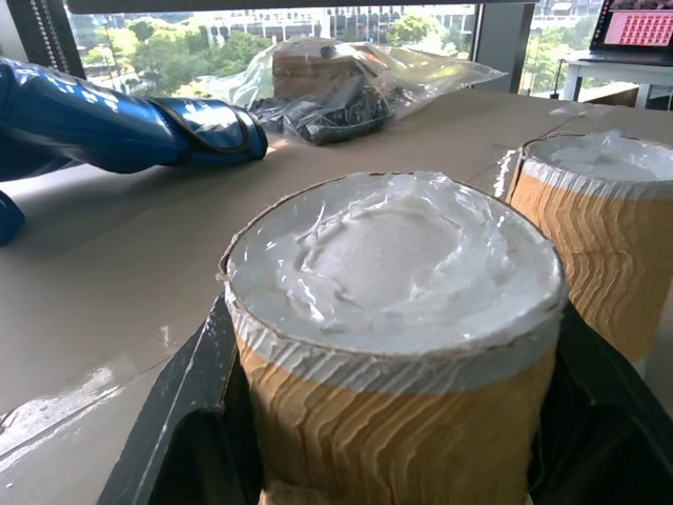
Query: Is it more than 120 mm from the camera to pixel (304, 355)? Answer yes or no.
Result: no
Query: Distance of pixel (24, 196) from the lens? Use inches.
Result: That's 12.3 in.
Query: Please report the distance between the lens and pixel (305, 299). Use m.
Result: Depth: 0.061 m.
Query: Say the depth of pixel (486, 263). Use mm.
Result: About 65 mm from the camera.
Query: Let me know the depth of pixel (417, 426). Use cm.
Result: It's about 5.4 cm away.
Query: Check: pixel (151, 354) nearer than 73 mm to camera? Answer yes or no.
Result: no
